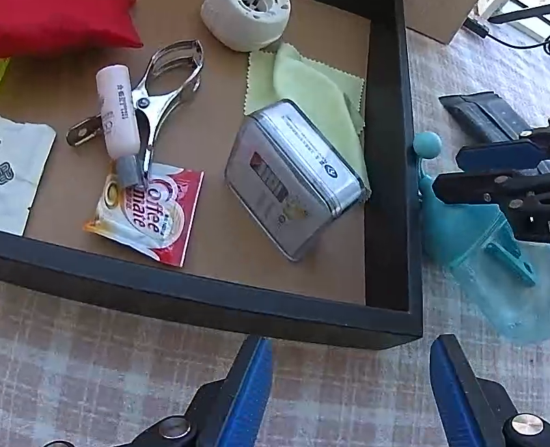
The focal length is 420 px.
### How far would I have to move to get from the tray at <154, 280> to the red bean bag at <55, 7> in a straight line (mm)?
197

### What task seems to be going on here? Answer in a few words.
Handling assorted small household items

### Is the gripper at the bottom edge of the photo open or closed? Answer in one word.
Open

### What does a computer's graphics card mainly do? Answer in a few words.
Renders images for display

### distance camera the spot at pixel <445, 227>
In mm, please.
248

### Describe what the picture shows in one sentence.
Blue and black gripper fingers reach in near a black-edged tray holding a metal tin, a green cloth, a roll of white tape, a coffee creamer packet and other small items, with a teal bottle beside it on a plaid cloth.

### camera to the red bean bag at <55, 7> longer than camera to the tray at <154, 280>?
yes

